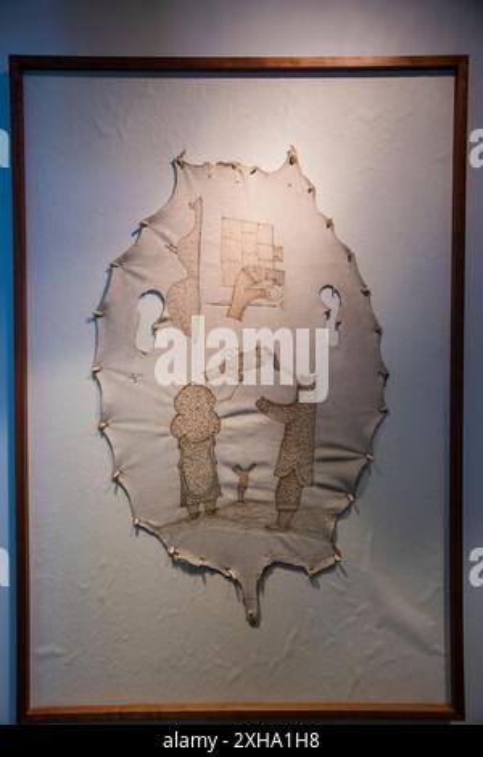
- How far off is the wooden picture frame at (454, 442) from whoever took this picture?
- about 110.8 centimeters
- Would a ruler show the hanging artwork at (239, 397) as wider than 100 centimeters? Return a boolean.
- false
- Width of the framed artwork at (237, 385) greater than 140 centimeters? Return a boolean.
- false
